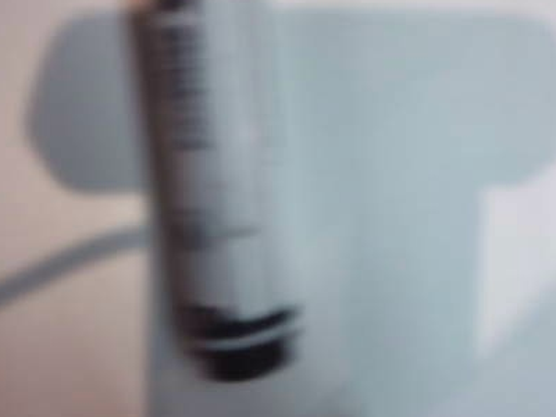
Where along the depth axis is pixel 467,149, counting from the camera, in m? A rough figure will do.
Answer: 0.10m
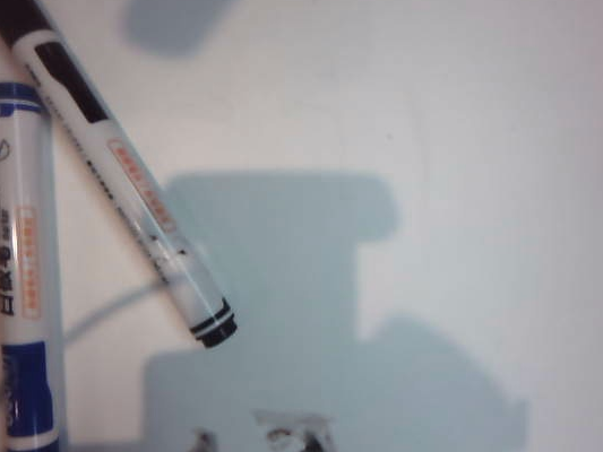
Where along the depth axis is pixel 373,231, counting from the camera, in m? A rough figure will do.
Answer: 0.20m
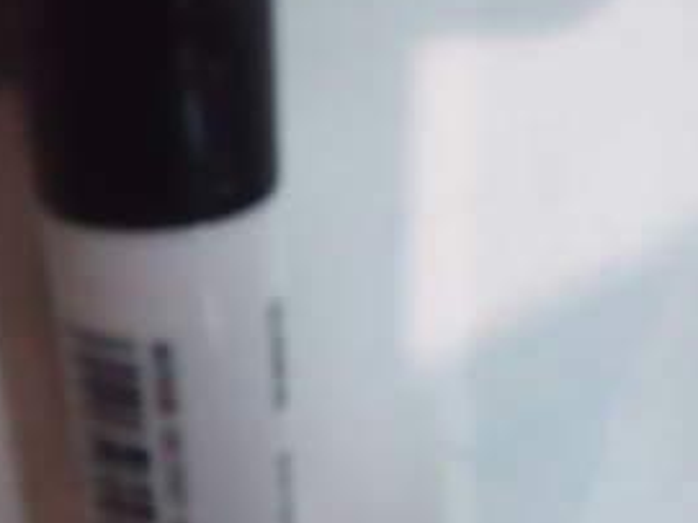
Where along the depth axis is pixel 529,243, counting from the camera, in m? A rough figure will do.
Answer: 0.10m
